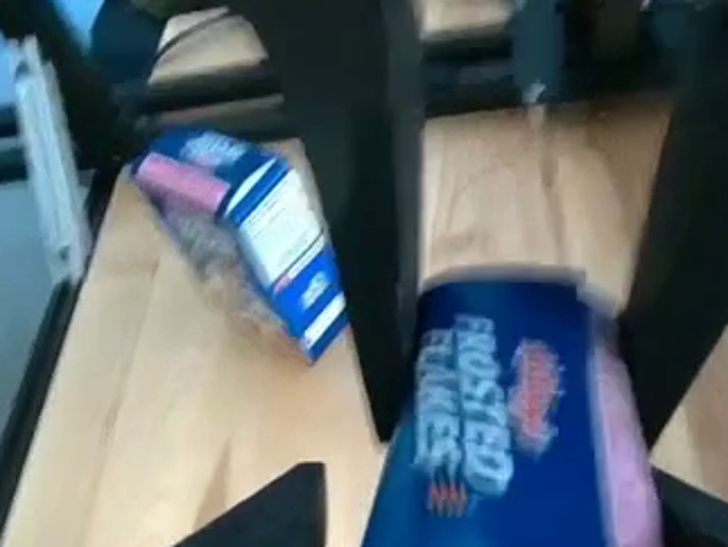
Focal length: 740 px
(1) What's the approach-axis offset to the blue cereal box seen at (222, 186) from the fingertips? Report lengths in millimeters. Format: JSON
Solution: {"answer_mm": 235}
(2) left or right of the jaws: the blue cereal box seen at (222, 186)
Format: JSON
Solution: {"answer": "left"}
